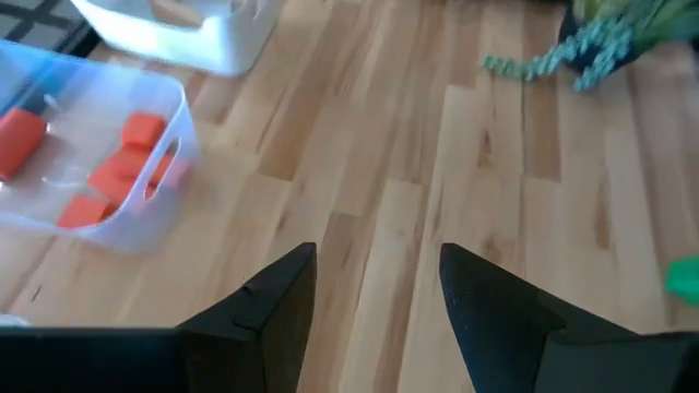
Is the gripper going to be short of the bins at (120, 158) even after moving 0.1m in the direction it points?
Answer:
Yes.
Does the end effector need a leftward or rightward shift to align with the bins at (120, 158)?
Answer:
Left.
